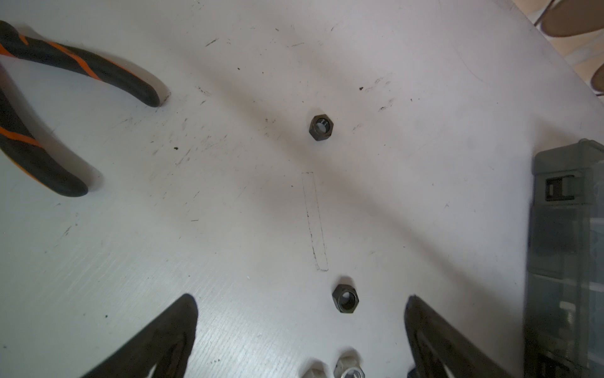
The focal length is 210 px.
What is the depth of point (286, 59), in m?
0.211
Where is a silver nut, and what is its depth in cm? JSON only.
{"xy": [349, 364], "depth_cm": 18.9}
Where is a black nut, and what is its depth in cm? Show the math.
Position in the image: (344, 295)
Edges: (332, 298), (358, 298)
Size in the image = 358 - 332 = 26 px
Actual size ~ 2.4 cm
Depth = focal length * actual size / size in the image = 210 * 2.4 / 26 = 19.4 cm
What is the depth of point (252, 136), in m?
0.195
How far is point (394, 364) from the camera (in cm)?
20.8
